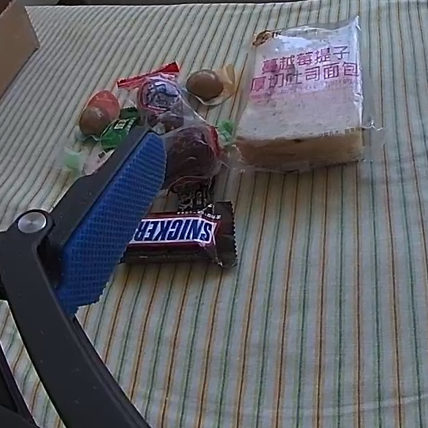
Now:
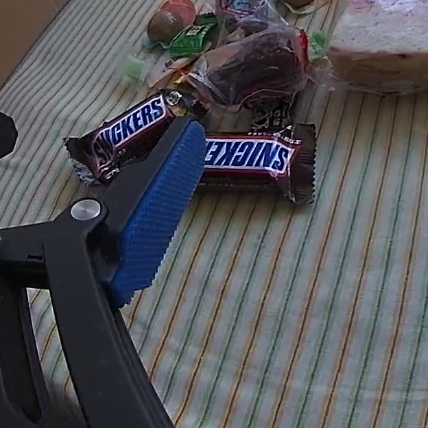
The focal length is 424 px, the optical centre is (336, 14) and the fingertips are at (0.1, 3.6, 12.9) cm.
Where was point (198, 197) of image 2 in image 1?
[142, 268]
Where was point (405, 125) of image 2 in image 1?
[306, 197]
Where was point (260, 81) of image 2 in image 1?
[182, 170]
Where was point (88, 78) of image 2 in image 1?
[31, 169]
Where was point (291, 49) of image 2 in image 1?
[204, 142]
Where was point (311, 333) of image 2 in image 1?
[252, 369]
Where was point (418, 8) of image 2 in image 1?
[308, 99]
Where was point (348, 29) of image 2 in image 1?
[251, 120]
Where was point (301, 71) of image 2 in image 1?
[215, 159]
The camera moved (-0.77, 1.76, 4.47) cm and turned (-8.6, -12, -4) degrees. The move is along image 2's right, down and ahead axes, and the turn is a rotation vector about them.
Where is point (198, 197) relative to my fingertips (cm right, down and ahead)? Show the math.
Same point in image 1: (142, 268)
Lens distortion: too large to triangulate
Depth by eye ~ 18.8 cm
Right of the camera ~ -6.8 cm
Down from the camera ~ 9.1 cm
Offset = (right, down, depth) - fingertips = (-6.8, 9.1, 18.8) - (0.1, 3.6, 12.9) = (-6.9, 5.5, 5.9) cm
Between the fingers? no
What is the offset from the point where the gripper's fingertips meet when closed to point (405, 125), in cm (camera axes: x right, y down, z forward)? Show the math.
Same point in image 1: (306, 197)
Lens distortion: too large to triangulate
Depth by eye ~ 21.2 cm
Right of the camera ~ 3.6 cm
Down from the camera ~ 5.8 cm
Offset = (right, down, depth) - fingertips = (3.6, 5.8, 21.2) - (0.1, 3.6, 12.9) = (3.5, 2.2, 8.3) cm
Between the fingers? no
